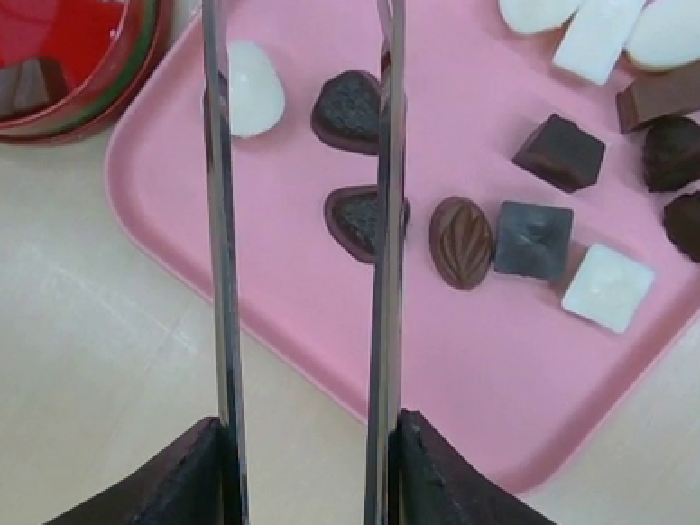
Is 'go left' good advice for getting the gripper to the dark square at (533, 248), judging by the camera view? No
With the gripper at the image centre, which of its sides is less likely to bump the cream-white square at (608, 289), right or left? Left
